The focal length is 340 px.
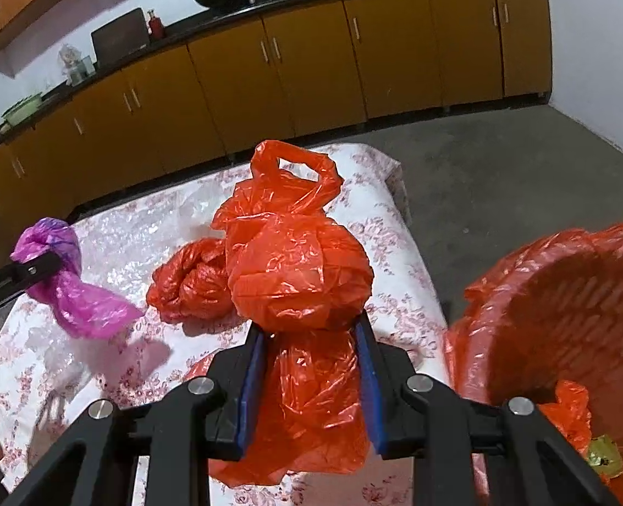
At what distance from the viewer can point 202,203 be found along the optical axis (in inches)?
13.08

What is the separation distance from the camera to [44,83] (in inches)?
67.40

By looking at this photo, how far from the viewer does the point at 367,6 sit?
122.9cm

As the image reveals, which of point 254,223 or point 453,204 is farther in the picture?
point 453,204

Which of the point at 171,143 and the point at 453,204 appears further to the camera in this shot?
the point at 171,143

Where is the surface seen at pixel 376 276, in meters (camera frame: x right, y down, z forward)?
(0.052, 0.019, 0.268)

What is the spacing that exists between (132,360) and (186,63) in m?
1.552

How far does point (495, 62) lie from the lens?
54.42 inches

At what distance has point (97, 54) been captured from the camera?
5.323 feet

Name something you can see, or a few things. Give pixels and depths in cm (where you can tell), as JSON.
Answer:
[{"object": "knotted orange plastic bag", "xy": [296, 274], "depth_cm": 10.2}, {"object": "yellow wrapper", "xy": [604, 453]}]

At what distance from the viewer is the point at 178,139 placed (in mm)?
1615

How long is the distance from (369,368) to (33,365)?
1.294 ft

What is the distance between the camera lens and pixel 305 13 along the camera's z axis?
1251mm

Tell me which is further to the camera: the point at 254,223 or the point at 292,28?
the point at 292,28

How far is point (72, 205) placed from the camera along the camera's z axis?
5.890ft

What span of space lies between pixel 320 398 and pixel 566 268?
0.835ft

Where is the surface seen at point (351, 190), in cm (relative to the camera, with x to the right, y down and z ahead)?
(4.4, -6.8, 36.8)

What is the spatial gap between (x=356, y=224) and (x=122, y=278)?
25.7 cm
